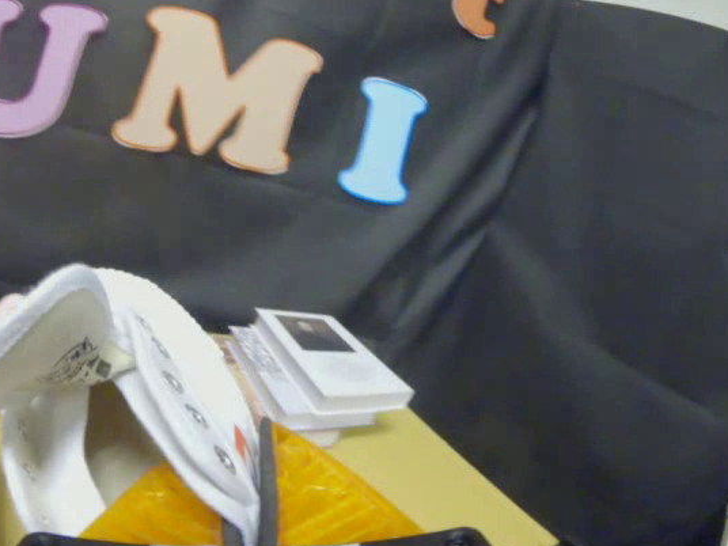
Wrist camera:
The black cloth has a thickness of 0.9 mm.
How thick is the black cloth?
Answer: The black cloth is 0.9 mm thick.
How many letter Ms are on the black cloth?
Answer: There is one letter M on the cloth.
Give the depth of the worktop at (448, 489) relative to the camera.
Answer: Roughly 60.3 cm
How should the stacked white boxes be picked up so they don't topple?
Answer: one at a time, from the top
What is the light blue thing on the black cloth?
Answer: a letter I
